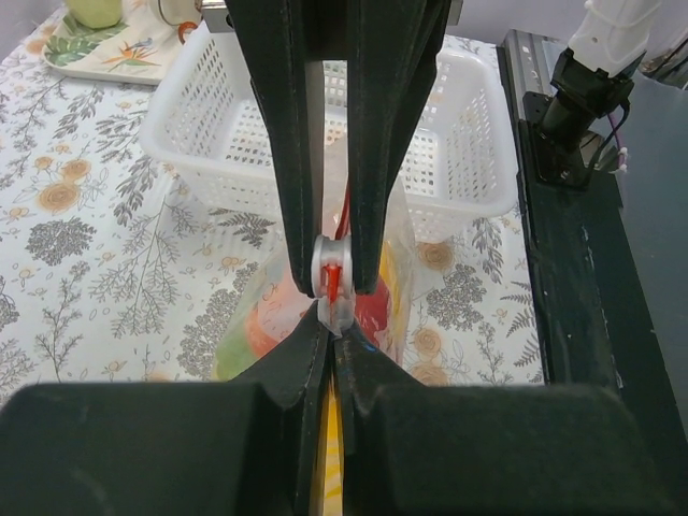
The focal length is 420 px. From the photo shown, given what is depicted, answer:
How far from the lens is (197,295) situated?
1.331ft

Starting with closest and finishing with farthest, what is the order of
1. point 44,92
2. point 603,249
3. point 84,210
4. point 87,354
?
point 87,354 < point 84,210 < point 603,249 < point 44,92

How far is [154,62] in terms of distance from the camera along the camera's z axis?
58.3cm

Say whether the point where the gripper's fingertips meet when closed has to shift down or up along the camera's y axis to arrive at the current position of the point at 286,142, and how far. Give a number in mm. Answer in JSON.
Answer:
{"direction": "up", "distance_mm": 43}

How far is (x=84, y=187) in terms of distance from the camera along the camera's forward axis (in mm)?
459

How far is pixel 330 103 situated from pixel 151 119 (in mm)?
261

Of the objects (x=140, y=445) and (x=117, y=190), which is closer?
(x=140, y=445)

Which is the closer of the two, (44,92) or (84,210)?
(84,210)

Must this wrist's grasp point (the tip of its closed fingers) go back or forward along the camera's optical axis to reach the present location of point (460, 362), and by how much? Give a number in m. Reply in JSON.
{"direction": "forward", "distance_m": 0.250}

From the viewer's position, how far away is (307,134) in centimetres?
9.0

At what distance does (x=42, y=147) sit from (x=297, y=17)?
53.0 cm

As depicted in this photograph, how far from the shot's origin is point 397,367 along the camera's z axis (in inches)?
3.44

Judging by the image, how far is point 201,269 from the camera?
0.421 metres

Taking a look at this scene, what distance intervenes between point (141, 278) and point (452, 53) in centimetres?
43.8

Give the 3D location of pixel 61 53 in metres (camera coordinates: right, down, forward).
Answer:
(-0.376, -0.287, 0.573)

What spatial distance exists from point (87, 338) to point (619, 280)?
1.828 feet

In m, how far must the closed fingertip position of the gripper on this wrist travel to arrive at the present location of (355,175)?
0.070

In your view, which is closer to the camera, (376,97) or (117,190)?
(376,97)

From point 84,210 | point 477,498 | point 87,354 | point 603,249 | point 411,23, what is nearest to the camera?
point 477,498

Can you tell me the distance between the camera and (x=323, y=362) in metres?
0.091

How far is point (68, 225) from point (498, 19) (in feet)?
2.524

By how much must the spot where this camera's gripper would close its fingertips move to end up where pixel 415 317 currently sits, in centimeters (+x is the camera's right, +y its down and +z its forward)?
(8.1, 3.7, 27.1)

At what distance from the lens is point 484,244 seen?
1.583ft

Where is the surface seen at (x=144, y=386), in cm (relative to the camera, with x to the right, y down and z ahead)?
(-1.5, 1.0, 3.3)

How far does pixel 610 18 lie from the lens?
0.434 m

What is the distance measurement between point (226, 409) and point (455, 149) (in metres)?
0.537

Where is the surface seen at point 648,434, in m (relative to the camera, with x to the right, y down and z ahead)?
(0.288, 0.159, 0.382)
